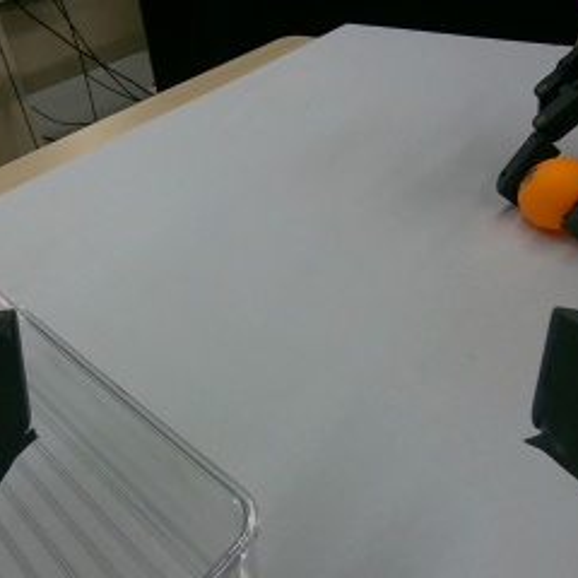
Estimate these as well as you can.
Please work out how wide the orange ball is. Around 28 mm.
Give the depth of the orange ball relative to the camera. Around 290 mm.
